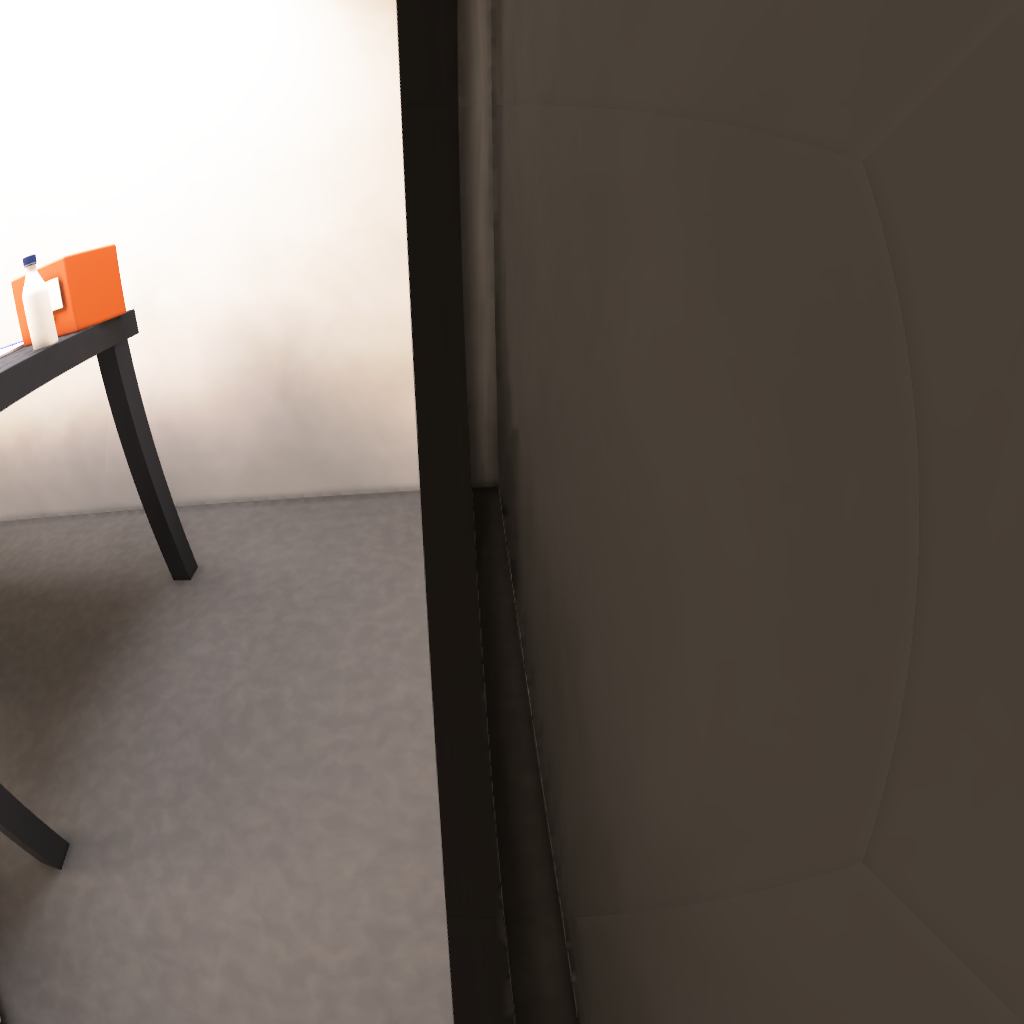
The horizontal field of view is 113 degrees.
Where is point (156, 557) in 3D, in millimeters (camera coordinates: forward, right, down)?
(1537, -1261, 161)

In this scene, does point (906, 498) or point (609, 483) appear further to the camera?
point (609, 483)

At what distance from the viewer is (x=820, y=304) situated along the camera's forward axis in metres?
0.119

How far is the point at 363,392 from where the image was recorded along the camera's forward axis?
168.1 cm

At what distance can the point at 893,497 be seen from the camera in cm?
10.0

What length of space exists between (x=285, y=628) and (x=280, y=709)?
278mm

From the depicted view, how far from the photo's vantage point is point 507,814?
0.866 meters

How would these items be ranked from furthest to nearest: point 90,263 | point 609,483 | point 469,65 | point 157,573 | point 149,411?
point 149,411
point 157,573
point 469,65
point 90,263
point 609,483

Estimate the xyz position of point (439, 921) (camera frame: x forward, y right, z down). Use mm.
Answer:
(679, -122, 691)

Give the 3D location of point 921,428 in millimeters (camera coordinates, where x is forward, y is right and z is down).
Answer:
(89, 91, -19)

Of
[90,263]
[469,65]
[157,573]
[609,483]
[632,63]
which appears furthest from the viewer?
[157,573]

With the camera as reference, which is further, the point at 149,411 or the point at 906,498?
the point at 149,411

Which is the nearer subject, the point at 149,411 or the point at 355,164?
the point at 355,164

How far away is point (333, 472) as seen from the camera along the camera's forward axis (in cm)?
182.8

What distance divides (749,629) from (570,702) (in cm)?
44.0

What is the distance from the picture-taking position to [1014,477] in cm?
6.4

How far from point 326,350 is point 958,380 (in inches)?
68.67

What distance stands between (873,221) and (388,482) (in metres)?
1.864

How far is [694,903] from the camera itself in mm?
204

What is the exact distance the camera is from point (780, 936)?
0.126 meters

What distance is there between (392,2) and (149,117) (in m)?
0.865

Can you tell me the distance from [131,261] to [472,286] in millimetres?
1219

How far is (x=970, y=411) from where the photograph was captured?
74 mm
